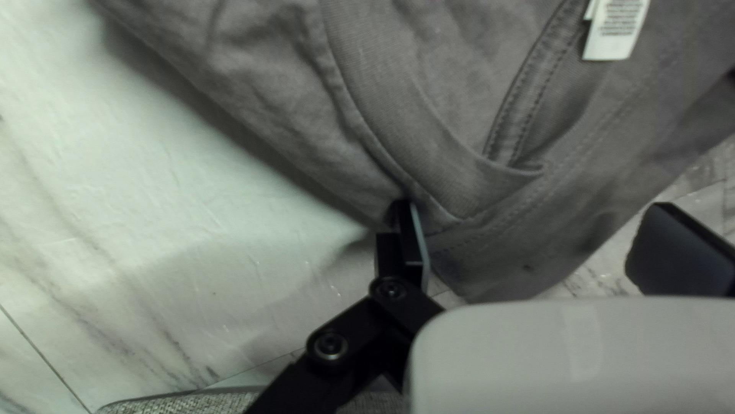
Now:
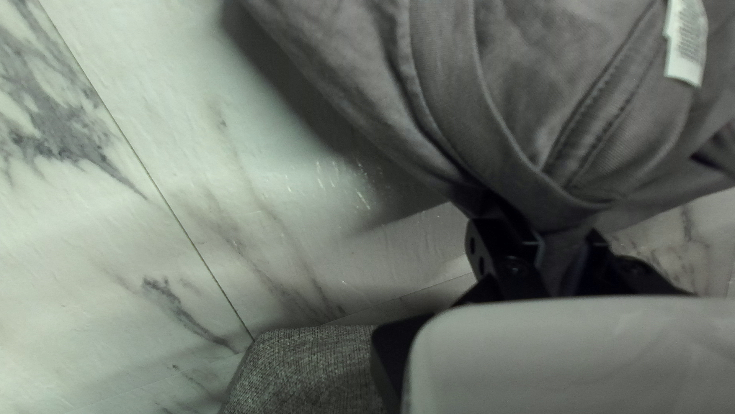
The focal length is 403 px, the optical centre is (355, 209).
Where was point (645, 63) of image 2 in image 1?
moved
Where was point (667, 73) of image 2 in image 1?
moved
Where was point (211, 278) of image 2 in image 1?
[19, 334]
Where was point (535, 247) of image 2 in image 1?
on the gripper
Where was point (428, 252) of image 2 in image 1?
[319, 289]
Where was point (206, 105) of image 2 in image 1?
out of view
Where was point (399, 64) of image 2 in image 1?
moved
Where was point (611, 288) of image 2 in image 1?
on the gripper
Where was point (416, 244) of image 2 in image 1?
[301, 279]
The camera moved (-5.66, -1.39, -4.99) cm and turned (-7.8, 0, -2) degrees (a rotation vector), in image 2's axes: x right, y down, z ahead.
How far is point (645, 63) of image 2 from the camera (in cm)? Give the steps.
Match in image 1: it moved, so can't triangulate
Depth ≈ 11.8 cm
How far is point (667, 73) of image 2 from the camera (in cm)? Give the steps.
Match in image 1: it moved, so can't triangulate
Depth ≈ 11.8 cm
